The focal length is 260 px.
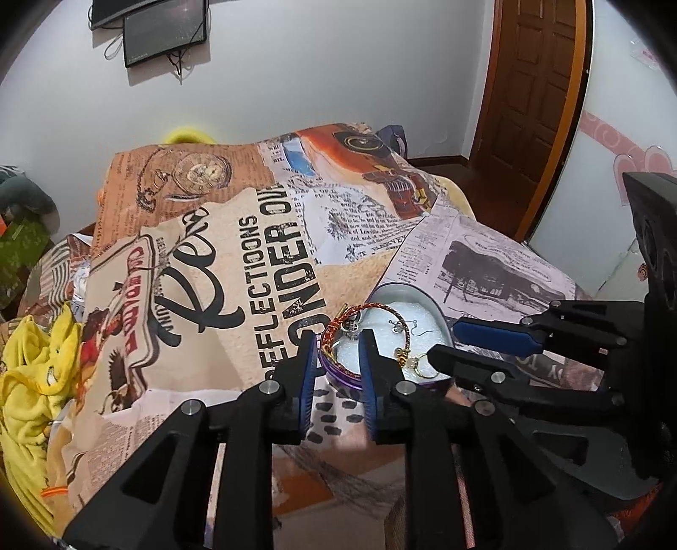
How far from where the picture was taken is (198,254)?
268 mm

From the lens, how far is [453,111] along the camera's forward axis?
5.167 ft

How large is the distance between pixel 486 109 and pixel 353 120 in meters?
1.124

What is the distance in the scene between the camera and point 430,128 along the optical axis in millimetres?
1624

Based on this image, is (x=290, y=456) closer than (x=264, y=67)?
Yes

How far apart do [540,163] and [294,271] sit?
74.72 inches

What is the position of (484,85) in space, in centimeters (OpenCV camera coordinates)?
(111.4, -144.1, 137.3)

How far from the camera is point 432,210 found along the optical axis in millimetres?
388

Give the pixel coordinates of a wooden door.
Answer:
[537, 84]

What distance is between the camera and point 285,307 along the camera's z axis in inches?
9.49

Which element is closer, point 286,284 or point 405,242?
point 286,284

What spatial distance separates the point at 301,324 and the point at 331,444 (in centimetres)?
11.0

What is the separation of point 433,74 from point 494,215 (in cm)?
104.7

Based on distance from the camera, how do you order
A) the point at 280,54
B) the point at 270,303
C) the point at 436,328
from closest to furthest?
the point at 436,328 < the point at 270,303 < the point at 280,54

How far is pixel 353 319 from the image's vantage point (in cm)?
19.8

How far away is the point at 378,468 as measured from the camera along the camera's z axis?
0.447 ft

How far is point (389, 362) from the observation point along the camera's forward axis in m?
0.096

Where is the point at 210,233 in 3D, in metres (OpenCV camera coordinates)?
(-0.156, -0.048, 0.287)
